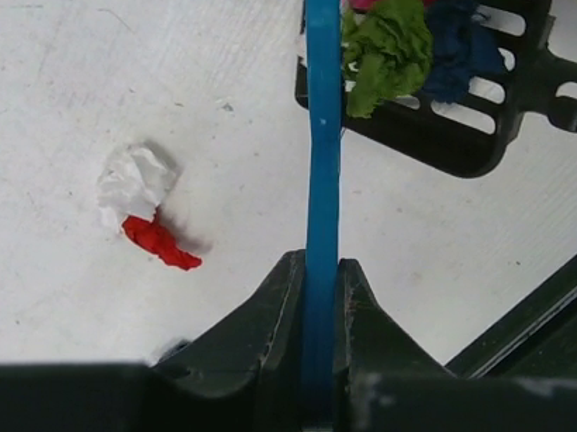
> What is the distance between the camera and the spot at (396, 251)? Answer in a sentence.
Its depth is about 33.9 cm.
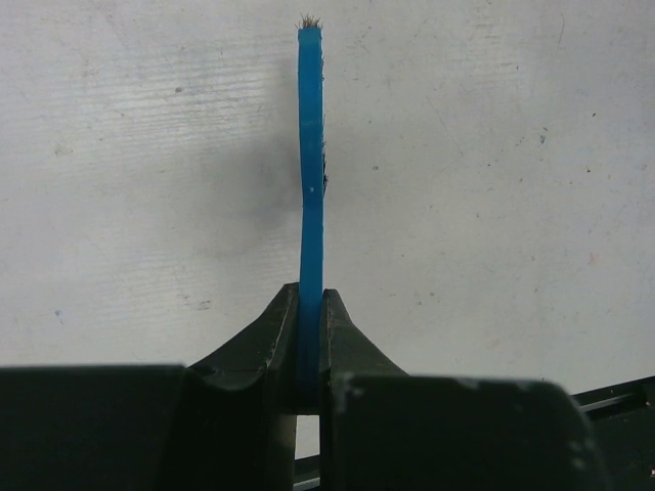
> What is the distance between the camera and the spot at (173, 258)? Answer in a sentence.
Its depth is about 24.7 cm.
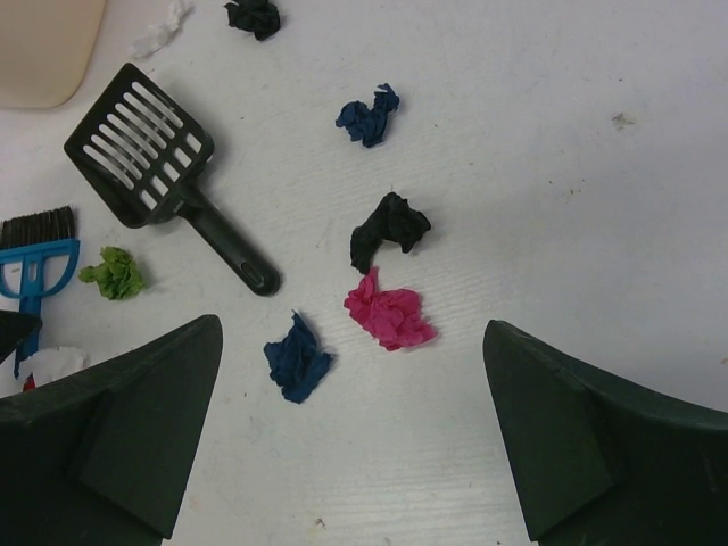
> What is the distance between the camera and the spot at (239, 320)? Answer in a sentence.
Its depth is about 33.3 cm.
